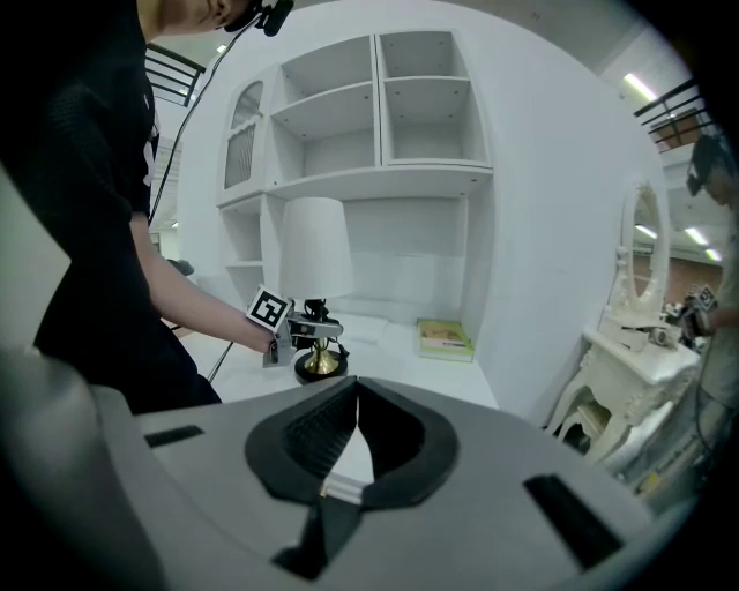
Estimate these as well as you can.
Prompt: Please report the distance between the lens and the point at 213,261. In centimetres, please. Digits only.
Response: 88.7

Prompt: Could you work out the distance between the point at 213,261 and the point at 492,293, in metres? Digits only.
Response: 1.401

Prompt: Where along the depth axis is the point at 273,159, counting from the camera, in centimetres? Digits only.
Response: 50.6

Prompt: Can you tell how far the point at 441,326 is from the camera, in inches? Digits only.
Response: 24.0

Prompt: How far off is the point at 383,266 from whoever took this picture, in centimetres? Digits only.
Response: 71.2

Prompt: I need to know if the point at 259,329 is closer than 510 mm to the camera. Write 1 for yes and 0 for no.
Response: 1

